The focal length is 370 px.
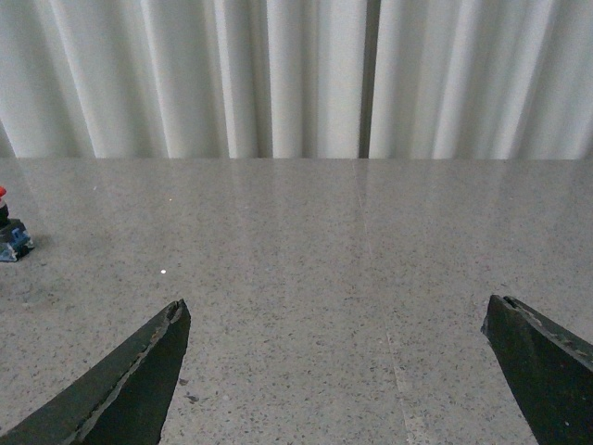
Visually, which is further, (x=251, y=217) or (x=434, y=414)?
(x=251, y=217)

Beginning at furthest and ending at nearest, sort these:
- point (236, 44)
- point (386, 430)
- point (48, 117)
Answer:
point (48, 117) > point (236, 44) > point (386, 430)

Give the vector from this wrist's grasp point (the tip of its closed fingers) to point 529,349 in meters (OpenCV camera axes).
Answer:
(0.045, 0.005, -0.017)

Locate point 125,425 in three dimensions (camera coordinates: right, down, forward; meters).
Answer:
(-0.033, 0.038, 0.070)

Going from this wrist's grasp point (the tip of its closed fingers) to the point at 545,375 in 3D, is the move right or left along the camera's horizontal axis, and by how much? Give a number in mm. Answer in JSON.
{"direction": "right", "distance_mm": 46}

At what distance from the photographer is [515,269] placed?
15.12 inches

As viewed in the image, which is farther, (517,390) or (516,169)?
(516,169)

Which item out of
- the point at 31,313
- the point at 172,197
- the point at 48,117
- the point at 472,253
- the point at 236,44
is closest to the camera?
the point at 31,313

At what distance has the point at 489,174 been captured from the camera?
60.6cm

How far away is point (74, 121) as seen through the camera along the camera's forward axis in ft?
2.276

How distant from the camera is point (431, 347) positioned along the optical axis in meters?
0.295

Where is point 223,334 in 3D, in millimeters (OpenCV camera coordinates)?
(-61, 89, 306)

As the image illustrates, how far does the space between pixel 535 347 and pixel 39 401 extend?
0.992ft

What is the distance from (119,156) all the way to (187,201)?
0.286m

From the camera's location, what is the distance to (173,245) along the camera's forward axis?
0.422 meters

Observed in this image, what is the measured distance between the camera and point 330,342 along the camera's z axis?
0.298m

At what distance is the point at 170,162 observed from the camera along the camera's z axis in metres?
0.653

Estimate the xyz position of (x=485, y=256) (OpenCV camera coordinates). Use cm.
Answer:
(20.8, 3.2, 40.4)

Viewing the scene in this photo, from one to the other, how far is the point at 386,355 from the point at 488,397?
0.074 meters

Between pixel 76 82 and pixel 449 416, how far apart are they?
28.36 inches

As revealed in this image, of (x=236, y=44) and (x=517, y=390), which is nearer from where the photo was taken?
(x=517, y=390)

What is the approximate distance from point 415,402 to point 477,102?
22.34 inches

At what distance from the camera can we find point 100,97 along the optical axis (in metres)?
0.649

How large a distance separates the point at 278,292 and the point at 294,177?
28.3 centimetres

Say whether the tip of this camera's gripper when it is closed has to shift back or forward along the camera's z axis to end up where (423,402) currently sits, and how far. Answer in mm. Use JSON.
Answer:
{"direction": "forward", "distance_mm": 152}

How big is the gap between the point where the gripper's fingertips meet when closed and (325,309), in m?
0.238

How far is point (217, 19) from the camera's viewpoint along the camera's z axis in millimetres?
574
